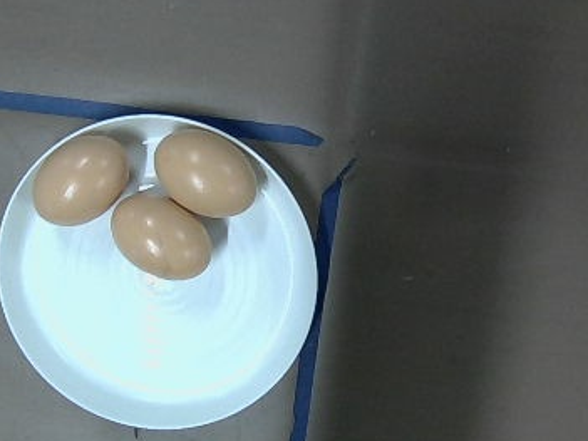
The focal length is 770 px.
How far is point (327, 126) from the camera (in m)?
0.430
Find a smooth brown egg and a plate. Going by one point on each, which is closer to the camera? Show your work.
Smooth brown egg: at (82, 176), depth ≈ 40.5 cm
Plate: at (153, 352), depth ≈ 46.3 cm
Comparison: 40.5 < 46.3
Answer: smooth brown egg
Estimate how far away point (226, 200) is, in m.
0.406
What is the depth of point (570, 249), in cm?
43.9
